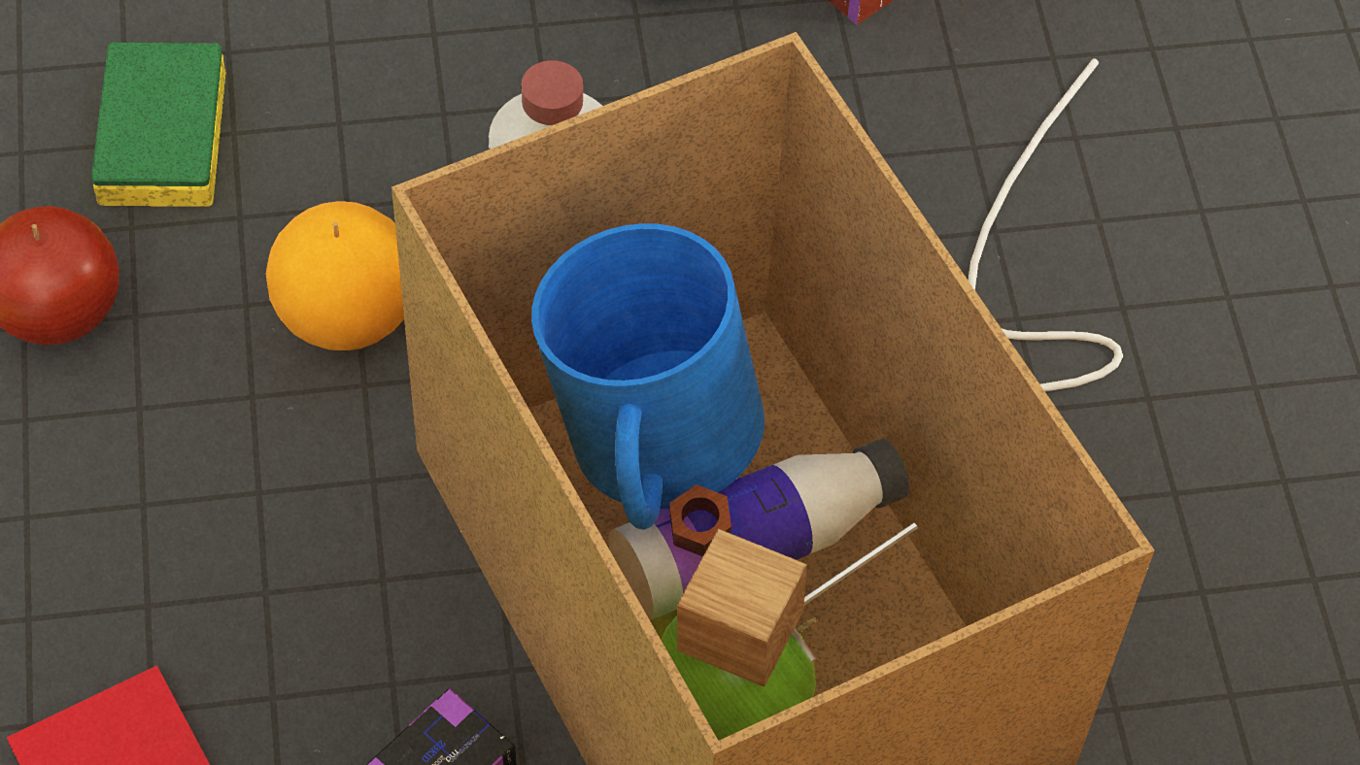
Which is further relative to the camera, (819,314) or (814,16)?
(814,16)

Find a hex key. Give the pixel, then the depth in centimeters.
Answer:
(795,632), 118.4 centimeters

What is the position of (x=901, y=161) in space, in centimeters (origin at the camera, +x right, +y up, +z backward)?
(12.0, 12.0, -146.7)

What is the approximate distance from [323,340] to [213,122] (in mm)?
159

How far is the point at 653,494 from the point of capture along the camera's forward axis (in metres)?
1.192

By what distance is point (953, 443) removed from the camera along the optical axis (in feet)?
4.048

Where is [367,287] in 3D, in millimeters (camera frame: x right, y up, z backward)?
(-154, 47, -1340)

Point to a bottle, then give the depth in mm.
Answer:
(766, 515), 1216 mm

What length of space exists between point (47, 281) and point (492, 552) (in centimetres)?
26.4

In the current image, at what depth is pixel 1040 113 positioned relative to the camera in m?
1.489

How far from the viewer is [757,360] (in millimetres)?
1391

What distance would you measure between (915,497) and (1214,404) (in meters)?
0.185

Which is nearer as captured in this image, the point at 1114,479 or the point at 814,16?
the point at 1114,479

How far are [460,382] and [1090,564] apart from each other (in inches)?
11.25

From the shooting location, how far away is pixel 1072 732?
1.220 metres

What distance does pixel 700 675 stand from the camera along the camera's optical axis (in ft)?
3.838

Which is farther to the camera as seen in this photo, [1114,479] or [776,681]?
[1114,479]

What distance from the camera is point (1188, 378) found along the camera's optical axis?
4.584 feet

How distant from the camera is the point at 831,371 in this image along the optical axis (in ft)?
4.426
